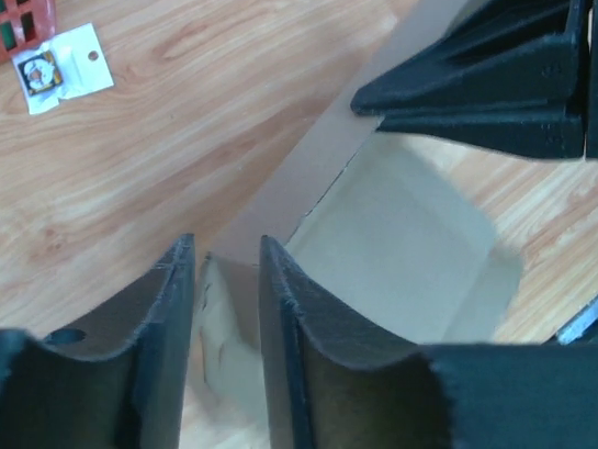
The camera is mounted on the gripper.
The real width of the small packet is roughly 6.3 cm.
